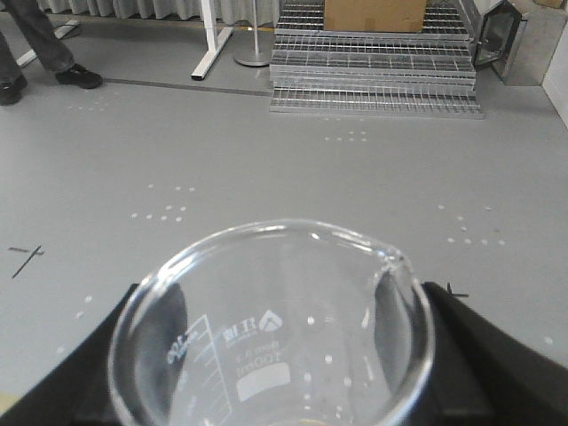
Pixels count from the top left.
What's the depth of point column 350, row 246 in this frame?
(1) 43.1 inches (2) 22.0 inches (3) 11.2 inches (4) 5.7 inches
(4) 5.7 inches
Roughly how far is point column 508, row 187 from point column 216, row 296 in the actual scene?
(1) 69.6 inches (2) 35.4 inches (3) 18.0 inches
(1) 69.6 inches
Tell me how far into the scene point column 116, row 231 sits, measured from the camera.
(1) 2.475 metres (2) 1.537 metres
(2) 1.537 metres
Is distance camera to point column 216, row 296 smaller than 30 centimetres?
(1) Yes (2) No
(1) Yes
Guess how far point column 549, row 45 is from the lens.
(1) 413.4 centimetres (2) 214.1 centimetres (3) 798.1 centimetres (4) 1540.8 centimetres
(2) 214.1 centimetres
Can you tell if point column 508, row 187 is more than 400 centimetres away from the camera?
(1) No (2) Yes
(1) No
